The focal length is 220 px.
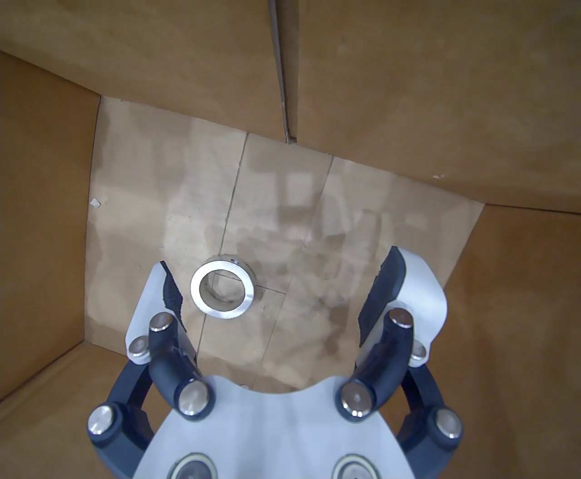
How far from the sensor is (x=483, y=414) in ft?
0.413

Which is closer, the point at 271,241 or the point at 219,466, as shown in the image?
the point at 219,466

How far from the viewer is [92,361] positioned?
0.186 meters

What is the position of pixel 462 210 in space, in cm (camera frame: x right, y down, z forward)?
(13.4, -2.1, 16.1)

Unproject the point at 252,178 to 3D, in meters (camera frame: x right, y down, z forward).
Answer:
(-0.026, -0.045, 0.170)

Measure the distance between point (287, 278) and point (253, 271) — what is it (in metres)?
0.029

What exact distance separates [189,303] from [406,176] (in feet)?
0.675

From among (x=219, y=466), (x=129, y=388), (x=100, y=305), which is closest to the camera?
(x=219, y=466)

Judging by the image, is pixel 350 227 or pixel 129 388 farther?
pixel 350 227

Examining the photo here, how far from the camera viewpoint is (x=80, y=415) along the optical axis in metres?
0.146

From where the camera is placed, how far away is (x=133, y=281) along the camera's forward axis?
7.71 inches

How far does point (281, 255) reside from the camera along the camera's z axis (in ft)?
0.596

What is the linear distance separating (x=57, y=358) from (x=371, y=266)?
26.8cm

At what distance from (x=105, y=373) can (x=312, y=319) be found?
18.4 cm

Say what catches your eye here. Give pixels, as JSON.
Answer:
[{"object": "metal ring", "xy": [248, 293]}]

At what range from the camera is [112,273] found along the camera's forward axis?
0.194m

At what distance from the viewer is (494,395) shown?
0.408 ft

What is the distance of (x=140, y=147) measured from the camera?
0.172 metres
